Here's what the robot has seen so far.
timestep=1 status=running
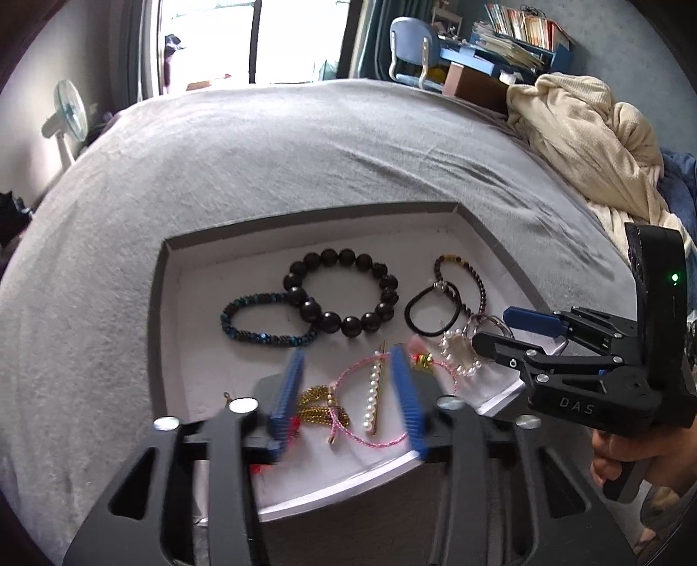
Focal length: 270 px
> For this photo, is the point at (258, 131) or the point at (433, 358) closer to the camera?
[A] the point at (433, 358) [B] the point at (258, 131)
A
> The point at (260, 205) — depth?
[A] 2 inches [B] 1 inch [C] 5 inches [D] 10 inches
D
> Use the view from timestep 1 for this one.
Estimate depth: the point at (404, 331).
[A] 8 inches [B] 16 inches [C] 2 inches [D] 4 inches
A
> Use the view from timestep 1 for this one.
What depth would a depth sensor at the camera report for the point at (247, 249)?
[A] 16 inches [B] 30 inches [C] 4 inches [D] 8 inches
D
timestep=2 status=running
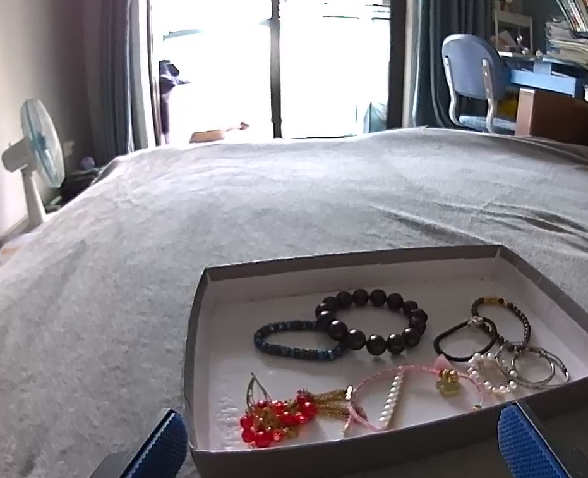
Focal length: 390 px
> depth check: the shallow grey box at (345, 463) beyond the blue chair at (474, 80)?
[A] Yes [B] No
B
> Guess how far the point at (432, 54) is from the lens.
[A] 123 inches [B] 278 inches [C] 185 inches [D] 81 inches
D
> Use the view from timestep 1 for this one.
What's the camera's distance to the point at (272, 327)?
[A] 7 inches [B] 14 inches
A
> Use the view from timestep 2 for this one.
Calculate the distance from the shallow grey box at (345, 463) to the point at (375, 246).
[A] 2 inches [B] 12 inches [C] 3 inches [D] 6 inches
B
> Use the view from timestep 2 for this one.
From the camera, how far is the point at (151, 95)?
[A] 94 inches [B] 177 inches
A
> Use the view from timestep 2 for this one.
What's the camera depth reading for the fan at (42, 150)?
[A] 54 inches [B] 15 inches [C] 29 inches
A
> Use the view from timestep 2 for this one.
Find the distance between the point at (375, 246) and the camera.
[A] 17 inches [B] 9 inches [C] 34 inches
A
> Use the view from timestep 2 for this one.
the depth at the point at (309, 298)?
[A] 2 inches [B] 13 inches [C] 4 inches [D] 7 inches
B
